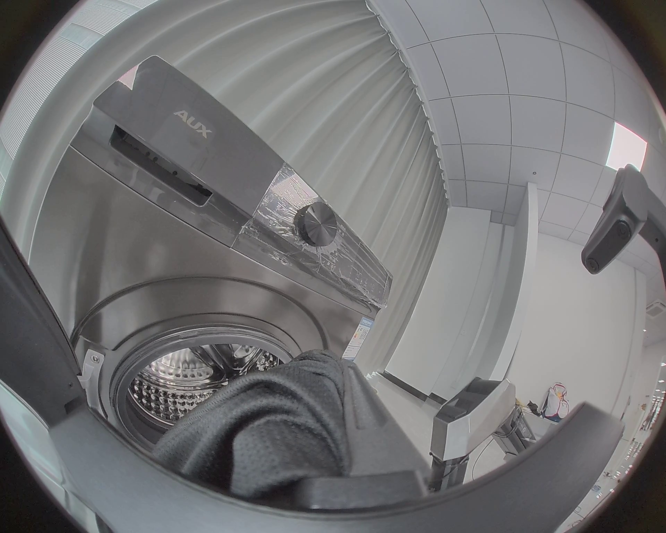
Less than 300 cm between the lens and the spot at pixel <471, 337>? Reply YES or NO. YES.
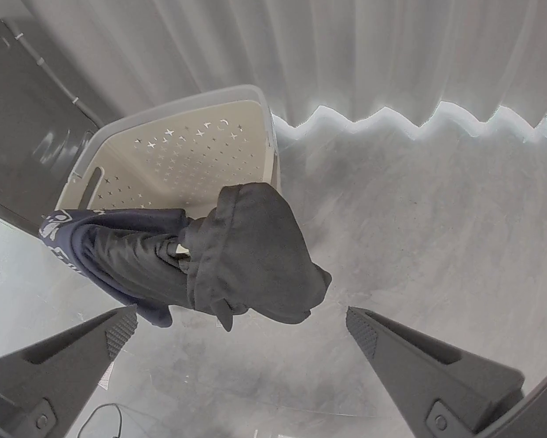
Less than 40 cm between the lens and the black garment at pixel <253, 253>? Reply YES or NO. YES.
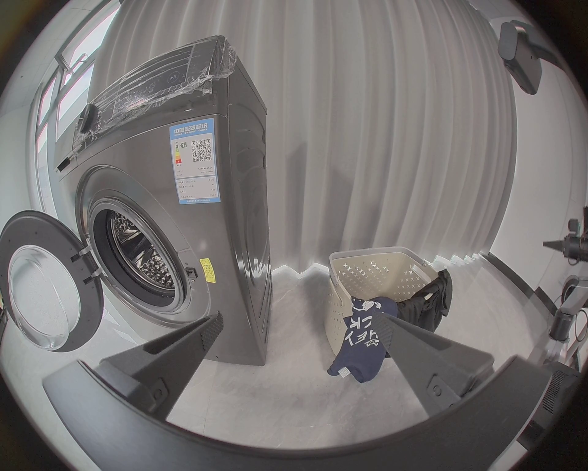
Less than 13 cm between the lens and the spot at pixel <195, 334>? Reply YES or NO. YES.
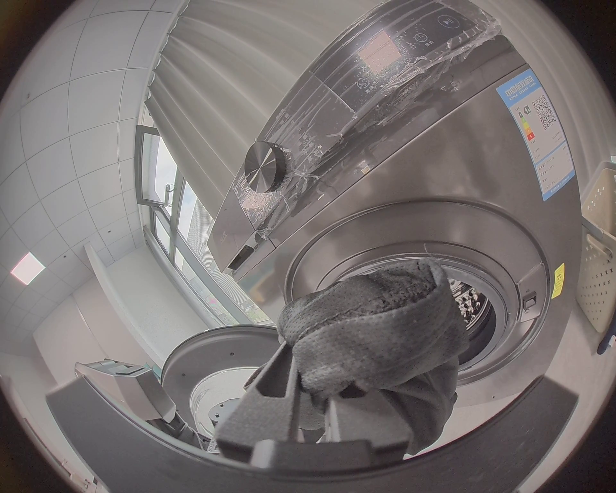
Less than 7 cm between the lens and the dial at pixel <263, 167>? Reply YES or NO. NO.
